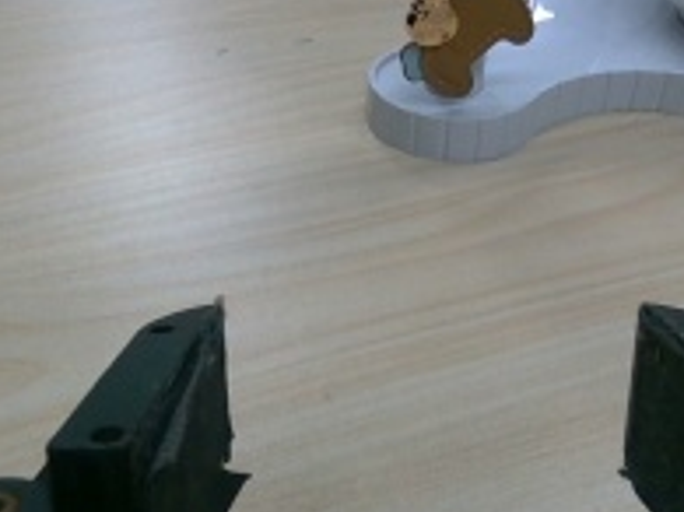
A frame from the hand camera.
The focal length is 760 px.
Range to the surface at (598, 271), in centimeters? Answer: 20.1 cm
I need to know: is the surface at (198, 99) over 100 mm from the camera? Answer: yes
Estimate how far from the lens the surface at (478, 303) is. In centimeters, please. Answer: 19.1 cm
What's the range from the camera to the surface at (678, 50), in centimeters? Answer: 27.2 cm
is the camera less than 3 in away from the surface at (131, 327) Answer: no
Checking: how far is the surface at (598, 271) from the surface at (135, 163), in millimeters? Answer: 143 mm
